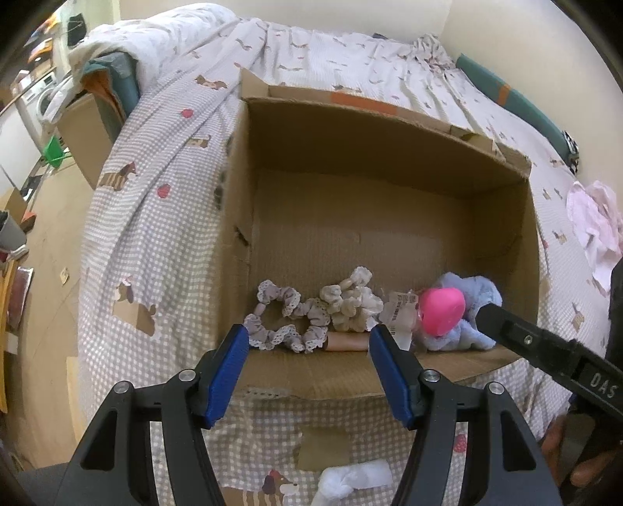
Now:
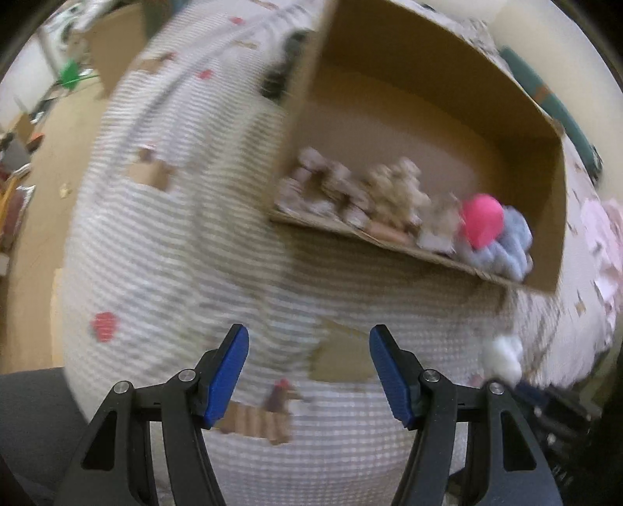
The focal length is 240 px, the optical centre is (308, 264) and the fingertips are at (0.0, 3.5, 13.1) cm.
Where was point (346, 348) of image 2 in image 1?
[323, 443]
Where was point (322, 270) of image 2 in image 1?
[290, 390]
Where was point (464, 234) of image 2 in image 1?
[423, 329]
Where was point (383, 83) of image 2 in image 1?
[328, 177]
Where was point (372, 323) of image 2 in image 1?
[343, 421]
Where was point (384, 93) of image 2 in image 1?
[330, 190]
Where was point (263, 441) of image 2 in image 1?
out of view
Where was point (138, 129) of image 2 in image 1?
[115, 259]
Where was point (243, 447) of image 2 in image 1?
out of view
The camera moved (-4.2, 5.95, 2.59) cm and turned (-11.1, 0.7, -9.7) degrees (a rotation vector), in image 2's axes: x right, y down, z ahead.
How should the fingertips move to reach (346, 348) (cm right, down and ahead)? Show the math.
In image 1: (323, 443)
Lens distortion: too large to triangulate
Depth by eye ≈ 16.2 cm
Right of the camera ≈ 2.6 cm
Down from the camera ≈ 5.9 cm
From the fingertips = (right, down, depth) - fingertips = (2.6, 5.9, 16.2) - (0.0, 3.5, 13.1) = (2.6, 2.4, 3.1) cm
If I closed now, would that point be between the fingertips? no
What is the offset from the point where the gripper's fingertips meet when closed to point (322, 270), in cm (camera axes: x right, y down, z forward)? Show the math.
In image 1: (290, 390)
Lens distortion: too large to triangulate
Depth by eye ≈ 17.1 cm
Right of the camera = (x - centre x) × depth / focal length = (322 - 308) × 17.1 / 240 = 1.0 cm
Down from the camera = (y - centre y) × depth / focal length = (270 - 264) × 17.1 / 240 = 0.4 cm
From the fingertips = (right, down, depth) - fingertips = (1.0, 0.4, 17.1) - (0.0, 3.5, 13.1) = (1.0, -3.1, 4.0) cm
If I closed now, would that point be between the fingertips? no
